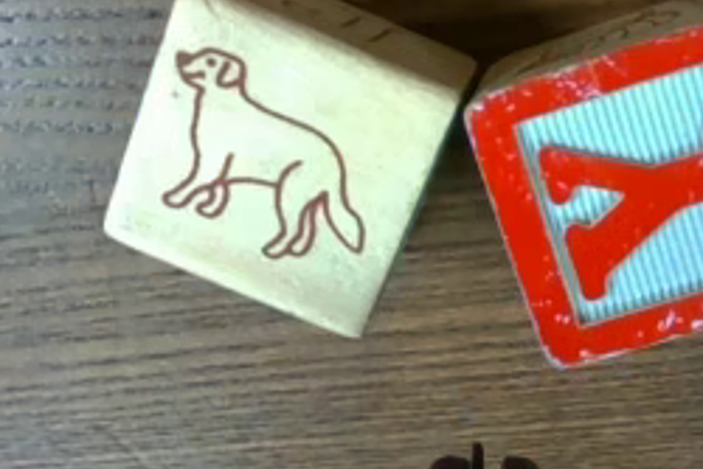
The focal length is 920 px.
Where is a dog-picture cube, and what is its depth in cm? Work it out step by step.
Location: (276, 150)
Opposite edges: (146, 86), (418, 201)
Span in pixels = √((418 − 146)² + (201 − 86)²) = 295 px
Actual span ≈ 3.0 cm
Depth = focal length × actual span / span in pixels = 920 × 3.0 / 295 = 9.4 cm
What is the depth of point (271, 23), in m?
0.090
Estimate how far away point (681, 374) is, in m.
0.128
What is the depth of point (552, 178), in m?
0.091
